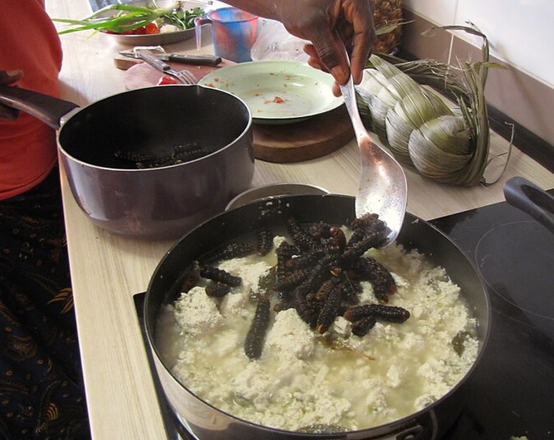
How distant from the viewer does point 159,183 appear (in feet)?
2.31

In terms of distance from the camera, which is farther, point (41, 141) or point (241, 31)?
point (241, 31)

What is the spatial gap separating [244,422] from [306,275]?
0.24m

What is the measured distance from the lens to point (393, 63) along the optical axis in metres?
1.08

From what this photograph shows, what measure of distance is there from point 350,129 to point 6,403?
96cm

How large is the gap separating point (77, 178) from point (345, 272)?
1.28 ft

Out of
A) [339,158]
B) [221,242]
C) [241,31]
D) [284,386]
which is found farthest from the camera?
[241,31]

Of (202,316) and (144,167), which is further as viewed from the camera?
(144,167)

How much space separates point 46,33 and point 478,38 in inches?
35.5

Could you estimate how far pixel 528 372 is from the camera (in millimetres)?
591

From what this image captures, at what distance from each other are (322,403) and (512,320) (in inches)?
11.4

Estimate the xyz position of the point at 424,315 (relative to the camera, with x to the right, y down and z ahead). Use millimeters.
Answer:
(176, 115, 623)

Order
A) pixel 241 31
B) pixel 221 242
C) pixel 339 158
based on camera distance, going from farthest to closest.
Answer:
1. pixel 241 31
2. pixel 339 158
3. pixel 221 242

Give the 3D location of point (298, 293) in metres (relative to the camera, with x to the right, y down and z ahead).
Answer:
(0.03, 0.09, 0.63)

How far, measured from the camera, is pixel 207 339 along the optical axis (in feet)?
2.01

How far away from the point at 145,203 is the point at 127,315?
151 millimetres

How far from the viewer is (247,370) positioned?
555 millimetres

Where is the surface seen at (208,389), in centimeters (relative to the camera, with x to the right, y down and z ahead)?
(-7, 18, 55)

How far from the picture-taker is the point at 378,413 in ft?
1.71

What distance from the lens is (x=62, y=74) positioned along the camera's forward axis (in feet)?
4.27

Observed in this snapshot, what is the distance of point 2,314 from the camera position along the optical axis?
113 centimetres

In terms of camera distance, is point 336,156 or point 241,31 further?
point 241,31

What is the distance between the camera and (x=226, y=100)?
884 mm
